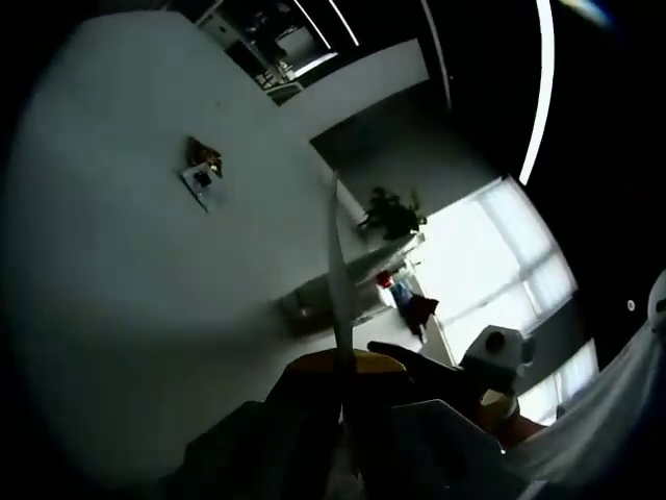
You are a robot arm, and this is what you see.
Q: The point at [171, 155] is how far from the camera?
A: 19 cm
Q: At what distance from the camera does the point at [521, 233] appear?
A: 194 cm
Q: Quick one: depth of the point at [421, 163]?
A: 273 cm
Q: Compared with the point at [406, 134], is the point at [503, 239] closer to the camera?
A: yes
Q: depth check: the point at [450, 76] vs the point at [324, 260], which is farther
A: the point at [450, 76]
Q: The point at [503, 239] is how far from the point at [521, 233]?
A: 29 cm
